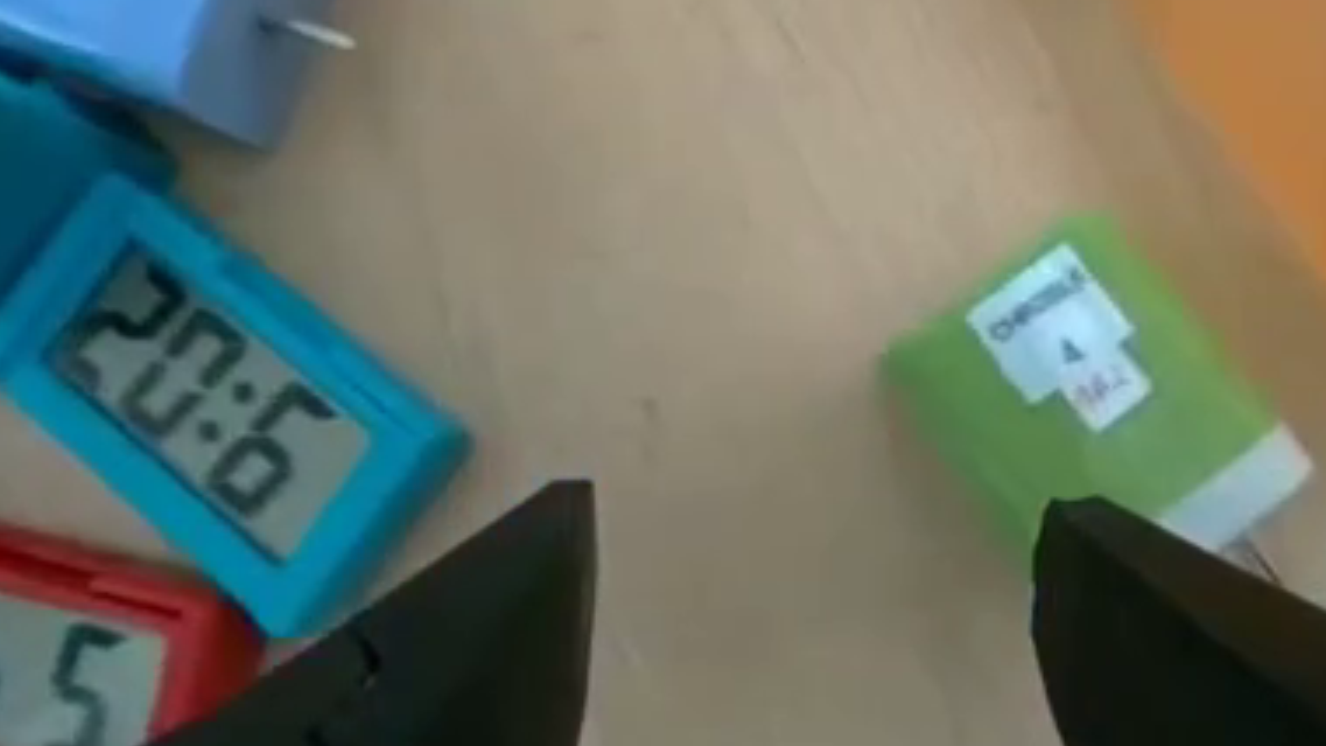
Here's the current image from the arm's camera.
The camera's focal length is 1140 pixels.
Operator: Would shifting the teal clock at (x=215, y=436) to the left, in the camera's view, reduce its clearance from the red clock at (x=5, y=639)?
1. yes
2. no
Robot: 1
Operator: If image x increased to the left instead, would the x of the teal clock at (x=215, y=436) minus the x of the red clock at (x=5, y=639) be negative or positive?
1. positive
2. negative
Robot: 2
